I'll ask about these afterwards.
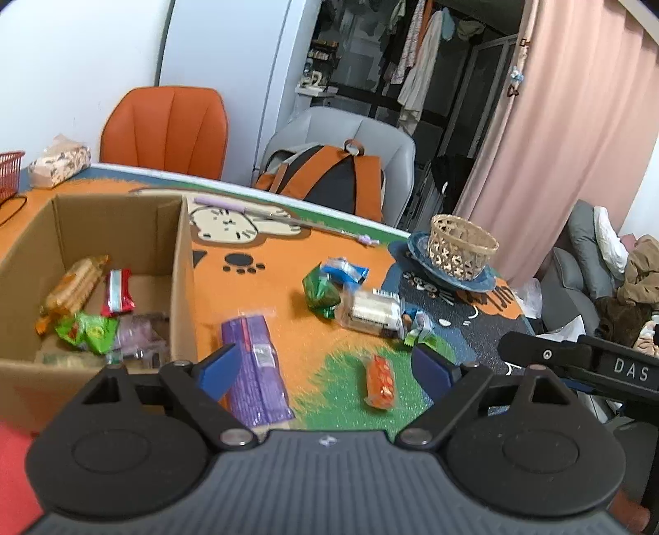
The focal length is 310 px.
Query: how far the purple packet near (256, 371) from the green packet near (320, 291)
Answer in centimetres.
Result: Around 11.2 cm.
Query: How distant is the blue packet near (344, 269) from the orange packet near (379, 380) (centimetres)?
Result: Around 15.8 cm.
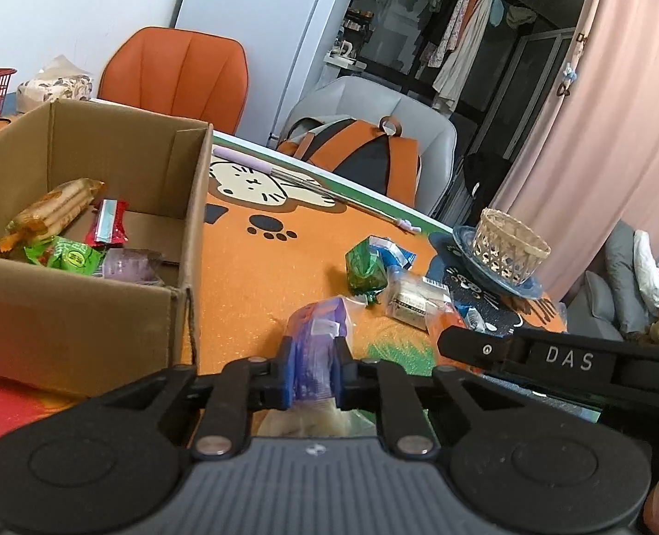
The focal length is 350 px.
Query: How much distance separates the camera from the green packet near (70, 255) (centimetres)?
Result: Around 17.9 cm.
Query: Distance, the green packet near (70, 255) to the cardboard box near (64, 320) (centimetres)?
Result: Around 10.6 cm.
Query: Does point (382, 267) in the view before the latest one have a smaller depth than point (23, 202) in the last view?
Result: No.
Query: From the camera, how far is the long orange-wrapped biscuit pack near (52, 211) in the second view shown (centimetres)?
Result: Around 18.6 cm.
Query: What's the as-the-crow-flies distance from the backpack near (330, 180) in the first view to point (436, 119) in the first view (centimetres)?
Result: Around 273.1 cm.
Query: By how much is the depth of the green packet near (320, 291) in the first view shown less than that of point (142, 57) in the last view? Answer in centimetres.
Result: 50.1 cm.
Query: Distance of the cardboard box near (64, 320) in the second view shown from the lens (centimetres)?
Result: Around 10.3 cm.
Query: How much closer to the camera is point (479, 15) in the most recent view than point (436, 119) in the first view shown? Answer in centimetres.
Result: 100.5 cm.
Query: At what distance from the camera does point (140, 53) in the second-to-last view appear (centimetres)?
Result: Around 75.4 cm.
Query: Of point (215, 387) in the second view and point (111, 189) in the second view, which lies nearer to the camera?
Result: Point (215, 387) in the second view.
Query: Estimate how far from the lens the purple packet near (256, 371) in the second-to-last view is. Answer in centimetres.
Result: Around 22.3 cm.
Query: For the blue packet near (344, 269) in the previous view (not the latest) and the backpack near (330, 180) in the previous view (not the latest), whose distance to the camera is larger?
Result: The backpack.
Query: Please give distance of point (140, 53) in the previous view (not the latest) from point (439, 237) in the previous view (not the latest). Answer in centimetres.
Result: Around 119.8 cm.
